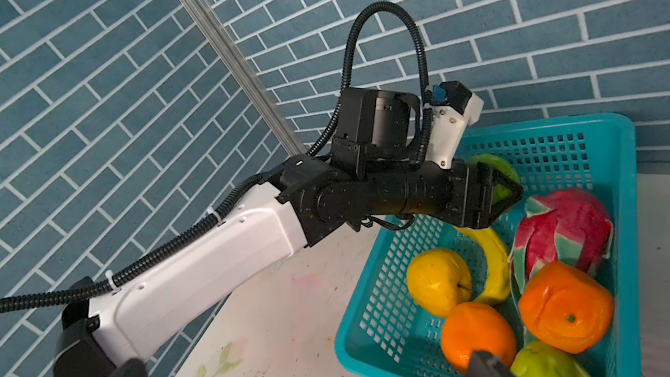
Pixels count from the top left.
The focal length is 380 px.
**The yellow fruit @ x=436, y=277 is fixed in place; which horizontal direction should the green fruit @ x=548, y=371 be shifted to reach it?
A: left
B: right**
A

**Can you tell if the dragon fruit @ x=567, y=229 is to the right of your hand?
A: No
B: Yes**
B

**Are the jaws located left of the smooth orange @ x=477, y=329 in this frame?
A: No
B: Yes**
B

**Is 12 centimetres forward too far, in the sense that the gripper's fingertips would go past the green fruit @ x=548, y=371?
A: No
B: Yes**
A

**Does the green fruit @ x=548, y=371 need to move down or up in the image so that it reaches the dragon fruit @ x=567, y=229?
A: down
B: up**
B

**Does the gripper overshoot the dragon fruit @ x=567, y=229 with its fingertips when it advances 60 centimetres in its pointing direction?
A: Yes
B: No**
A

